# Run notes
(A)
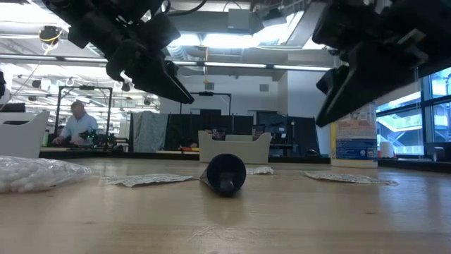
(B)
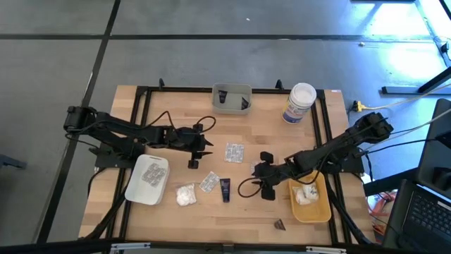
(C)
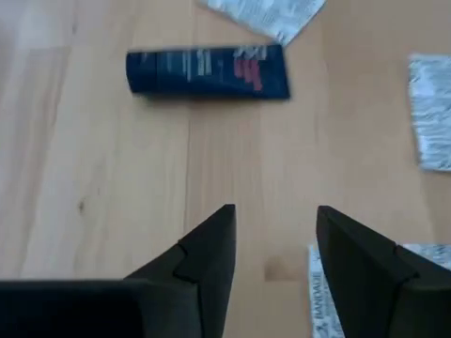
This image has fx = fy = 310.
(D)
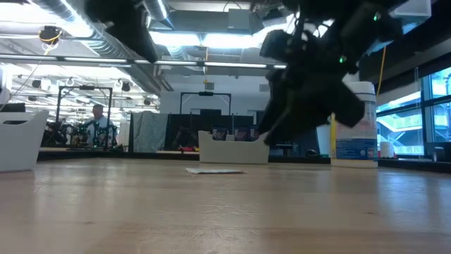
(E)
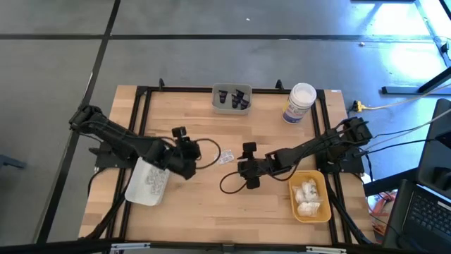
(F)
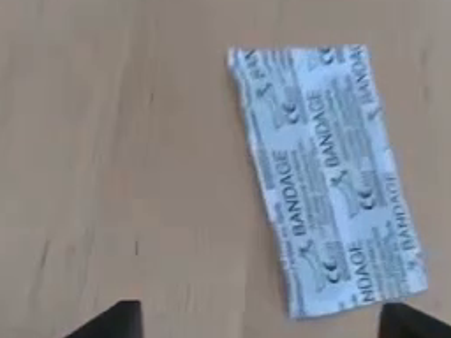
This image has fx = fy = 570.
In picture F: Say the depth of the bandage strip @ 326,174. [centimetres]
about 19.1 cm
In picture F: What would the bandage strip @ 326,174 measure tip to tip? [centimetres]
about 9.1 cm
